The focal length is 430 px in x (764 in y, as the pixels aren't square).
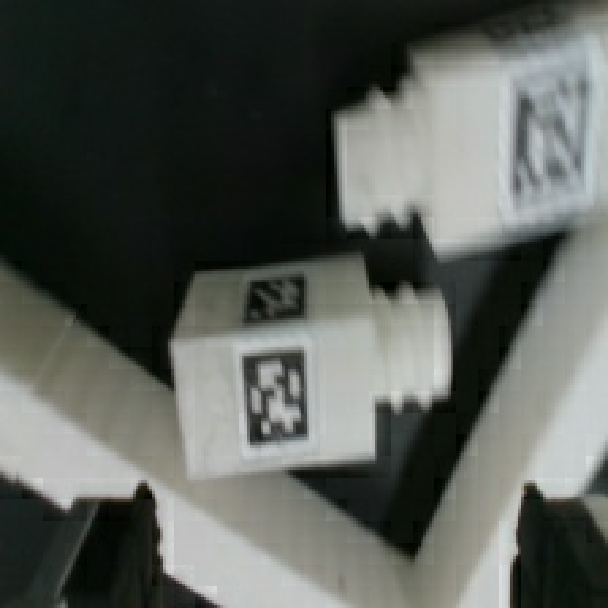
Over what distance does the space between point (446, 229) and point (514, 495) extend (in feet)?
0.204

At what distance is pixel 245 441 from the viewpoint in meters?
0.143

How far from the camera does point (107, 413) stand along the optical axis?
14.6cm

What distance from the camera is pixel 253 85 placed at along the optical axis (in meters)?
0.144

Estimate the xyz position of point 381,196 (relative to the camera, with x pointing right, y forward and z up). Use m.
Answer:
(0.022, 0.131, 0.018)

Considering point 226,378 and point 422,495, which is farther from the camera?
point 422,495

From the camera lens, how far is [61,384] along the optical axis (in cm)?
14.4

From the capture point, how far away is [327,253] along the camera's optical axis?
0.158 metres

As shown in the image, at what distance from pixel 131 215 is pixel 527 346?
5.70 inches

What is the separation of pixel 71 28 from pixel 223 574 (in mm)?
116

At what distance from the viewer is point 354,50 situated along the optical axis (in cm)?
14.1

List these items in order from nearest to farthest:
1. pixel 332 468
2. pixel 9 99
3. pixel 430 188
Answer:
pixel 430 188, pixel 9 99, pixel 332 468

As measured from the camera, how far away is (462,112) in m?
0.118

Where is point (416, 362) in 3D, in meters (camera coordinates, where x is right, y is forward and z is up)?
(0.036, 0.143, -0.012)

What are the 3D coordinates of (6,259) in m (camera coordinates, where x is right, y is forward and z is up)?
(-0.111, 0.158, 0.008)

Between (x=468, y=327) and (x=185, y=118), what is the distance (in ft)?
0.371

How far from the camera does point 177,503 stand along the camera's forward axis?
0.480ft

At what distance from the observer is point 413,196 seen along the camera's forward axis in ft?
0.425

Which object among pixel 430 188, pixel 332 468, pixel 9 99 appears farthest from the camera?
pixel 332 468

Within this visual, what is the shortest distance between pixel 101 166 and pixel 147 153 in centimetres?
1.7

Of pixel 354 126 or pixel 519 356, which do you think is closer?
pixel 354 126

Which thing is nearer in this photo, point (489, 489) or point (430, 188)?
point (430, 188)

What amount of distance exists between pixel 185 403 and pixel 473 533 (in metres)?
0.107
